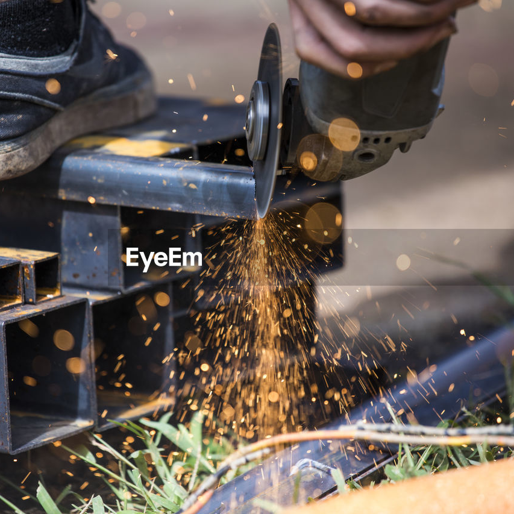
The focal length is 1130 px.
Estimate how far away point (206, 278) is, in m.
0.875
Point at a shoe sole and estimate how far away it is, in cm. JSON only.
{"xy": [35, 140], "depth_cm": 82.1}
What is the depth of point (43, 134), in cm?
83.2
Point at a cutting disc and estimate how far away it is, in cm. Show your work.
Pixel: (265, 120)
Opposite edges: (261, 216), (273, 23)
Size in the image = sqrt((273 - 261)^2 + (216 - 23)^2) = 193 px
Actual size: about 12.6 cm
Depth = focal length * actual size / size in the image = 1130 * 12.6 / 193 = 73.8 cm
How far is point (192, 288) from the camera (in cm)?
86.9
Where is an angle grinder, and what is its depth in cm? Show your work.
Pixel: (336, 117)
Opposite edges: (248, 139), (443, 88)
Size in the image = sqrt((443 - 248)^2 + (139 - 88)^2) = 202 px
Actual size: about 12.4 cm
Depth = focal length * actual size / size in the image = 1130 * 12.4 / 202 = 69.4 cm
